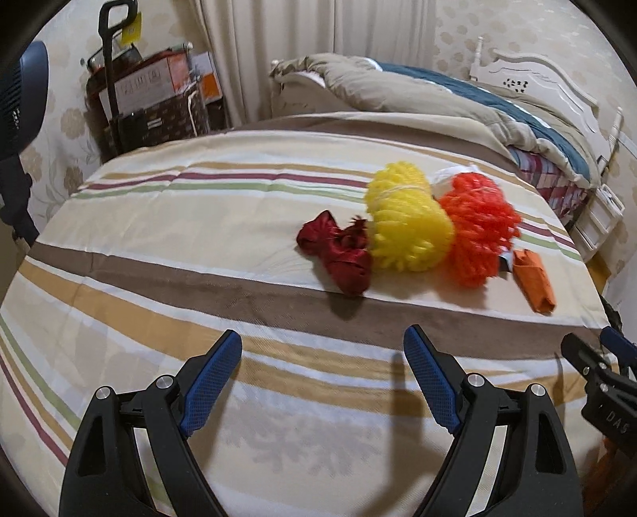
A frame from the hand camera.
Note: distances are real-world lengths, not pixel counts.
The segment joining the spot at pixel (177, 205) and the spot at pixel (289, 121) has a length of 208 millimetres.
Along the depth axis, the spot at pixel (177, 205) lies beyond the spot at pixel (214, 377) by 117 millimetres.
The distance between the lens and the spot at pixel (469, 335) is 124 millimetres.
The real-world distance between the spot at pixel (214, 377) and the spot at pixel (469, 335) is approximately 139 millimetres.
In this photo, of the spot at pixel (432, 264) and the spot at pixel (289, 121), the more distant one is the spot at pixel (289, 121).
Checking the spot at pixel (466, 288) against the spot at pixel (202, 343), the one with less depth is the spot at pixel (202, 343).
